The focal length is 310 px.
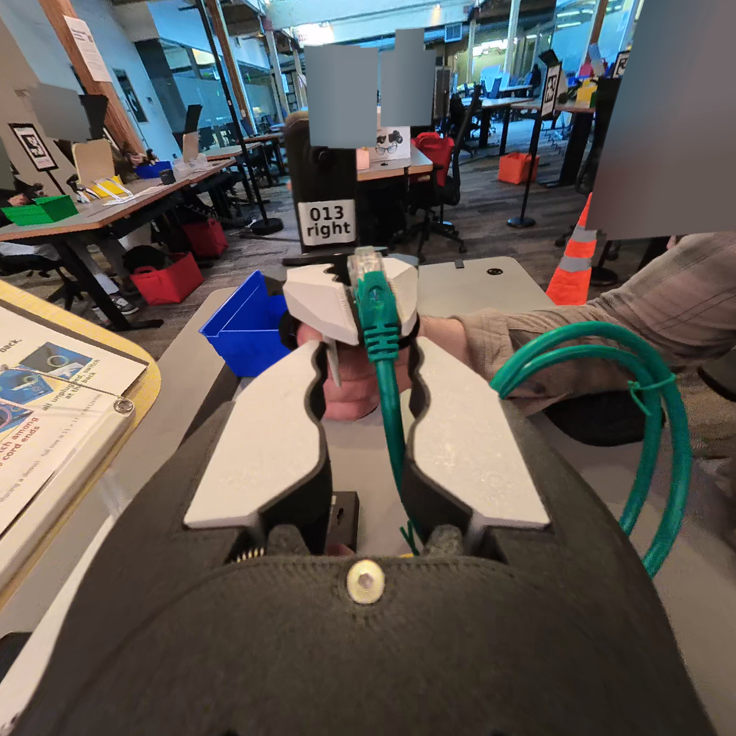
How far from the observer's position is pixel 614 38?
497.4 centimetres

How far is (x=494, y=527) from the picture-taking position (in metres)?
0.061

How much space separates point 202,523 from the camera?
0.201 feet

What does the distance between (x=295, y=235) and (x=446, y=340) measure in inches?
141.06

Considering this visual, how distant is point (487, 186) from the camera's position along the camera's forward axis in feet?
13.206

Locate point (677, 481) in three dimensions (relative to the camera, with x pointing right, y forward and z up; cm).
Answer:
(13.8, 13.7, -5.0)

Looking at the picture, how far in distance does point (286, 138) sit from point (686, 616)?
0.449 metres

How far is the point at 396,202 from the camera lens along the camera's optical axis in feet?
7.983

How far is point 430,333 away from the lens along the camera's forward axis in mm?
265

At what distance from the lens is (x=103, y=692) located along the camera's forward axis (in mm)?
39

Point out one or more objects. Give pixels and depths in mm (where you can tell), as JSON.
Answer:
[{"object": "clear plug", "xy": [364, 263]}, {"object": "instruction sheet", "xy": [59, 398], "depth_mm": 223}, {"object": "blue bin", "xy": [247, 330]}, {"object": "cord", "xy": [388, 398]}, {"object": "grey table", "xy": [458, 278], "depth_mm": 694}, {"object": "tied coil", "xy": [653, 398], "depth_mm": 127}]

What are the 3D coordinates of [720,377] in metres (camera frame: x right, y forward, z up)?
(0.426, 0.373, -0.012)

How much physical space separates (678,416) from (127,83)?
779.0cm

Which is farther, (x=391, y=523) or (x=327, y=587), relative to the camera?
(x=391, y=523)

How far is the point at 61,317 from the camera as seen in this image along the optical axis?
0.862ft

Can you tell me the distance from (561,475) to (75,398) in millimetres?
305

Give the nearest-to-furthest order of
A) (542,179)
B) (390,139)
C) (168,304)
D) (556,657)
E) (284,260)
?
(556,657), (284,260), (390,139), (168,304), (542,179)

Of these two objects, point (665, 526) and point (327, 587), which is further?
point (665, 526)
